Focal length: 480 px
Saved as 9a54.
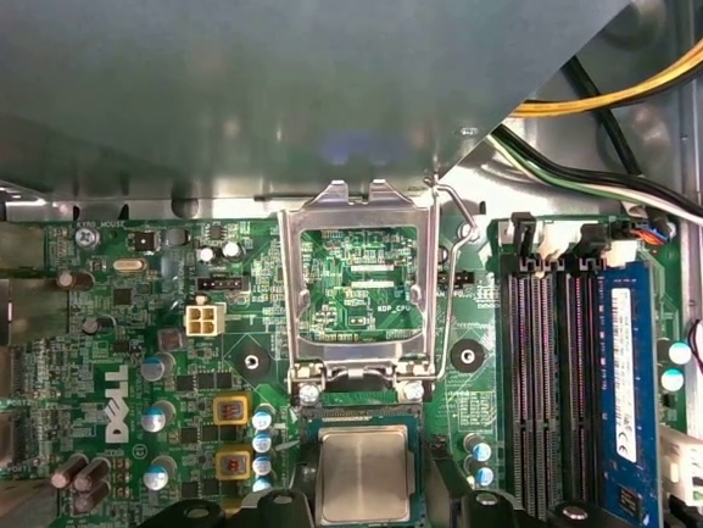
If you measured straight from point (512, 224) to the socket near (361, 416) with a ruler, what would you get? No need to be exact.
~84 millimeters
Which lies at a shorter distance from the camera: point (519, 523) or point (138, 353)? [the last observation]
Point (519, 523)
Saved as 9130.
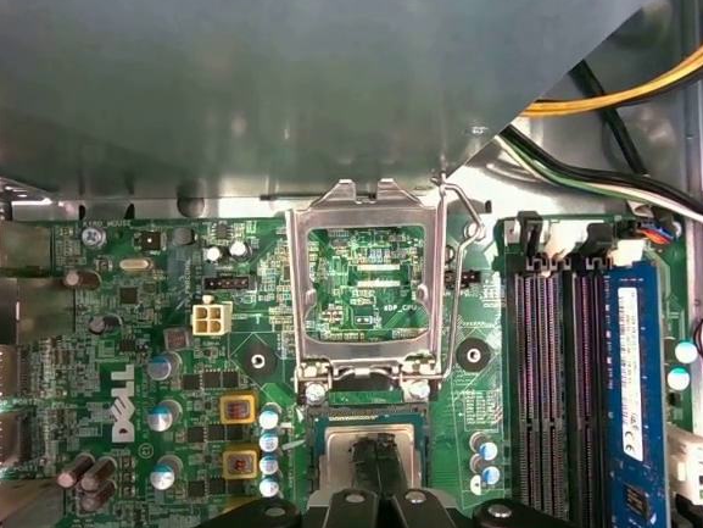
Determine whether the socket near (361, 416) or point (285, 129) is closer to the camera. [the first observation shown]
Point (285, 129)
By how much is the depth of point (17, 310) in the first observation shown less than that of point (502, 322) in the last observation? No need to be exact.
35 millimeters
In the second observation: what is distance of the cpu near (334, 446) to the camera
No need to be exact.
~160 millimeters
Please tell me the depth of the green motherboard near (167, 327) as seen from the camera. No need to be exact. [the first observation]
~165 millimeters
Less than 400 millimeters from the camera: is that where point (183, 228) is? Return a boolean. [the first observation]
True
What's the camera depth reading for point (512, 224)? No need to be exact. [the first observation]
~168 millimeters
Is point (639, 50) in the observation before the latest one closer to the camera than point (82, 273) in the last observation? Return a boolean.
False
